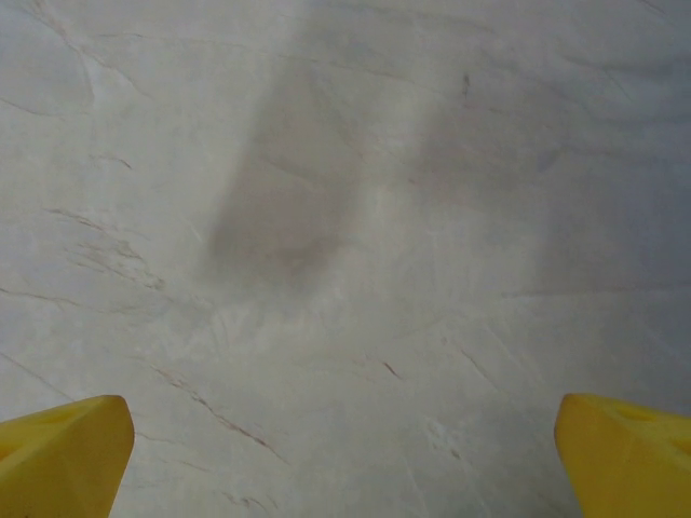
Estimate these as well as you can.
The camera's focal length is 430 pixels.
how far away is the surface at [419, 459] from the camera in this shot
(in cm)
11.1 cm

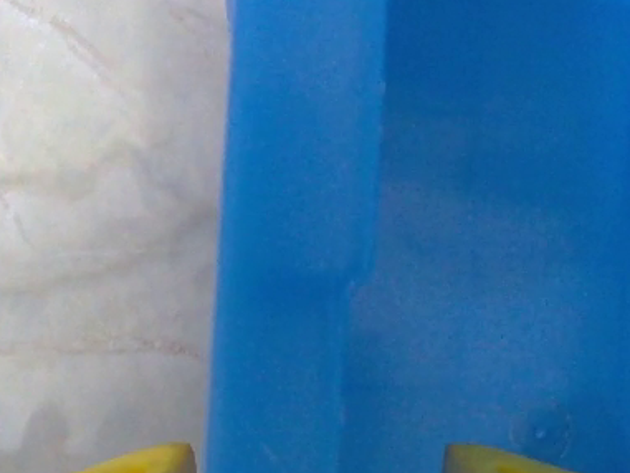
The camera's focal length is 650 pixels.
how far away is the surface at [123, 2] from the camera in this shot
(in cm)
15.4 cm

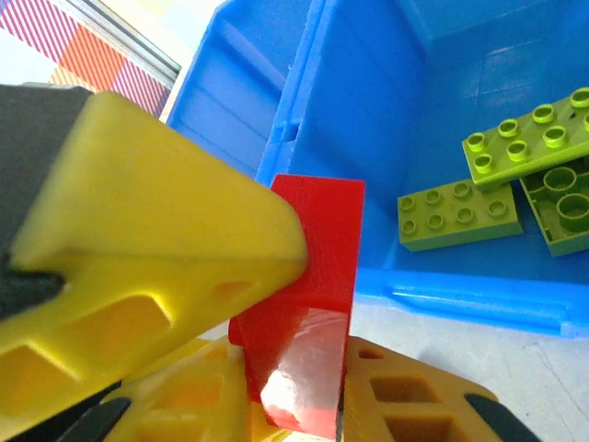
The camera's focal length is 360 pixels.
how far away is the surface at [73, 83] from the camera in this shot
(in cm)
61.8 cm

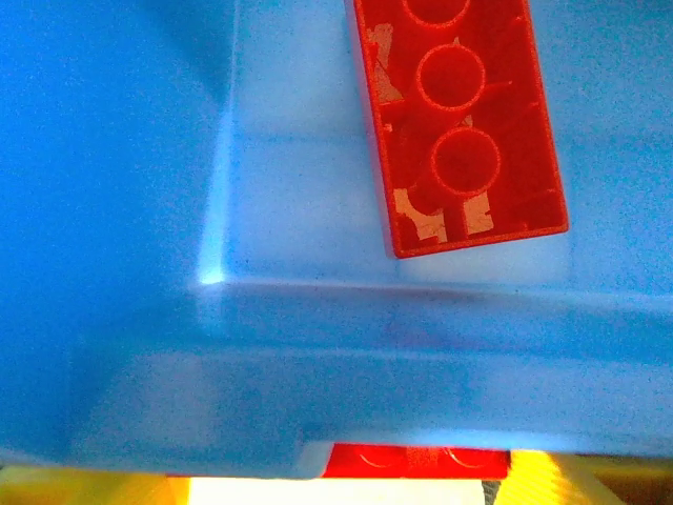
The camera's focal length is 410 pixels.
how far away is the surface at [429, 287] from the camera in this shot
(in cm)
11.4 cm

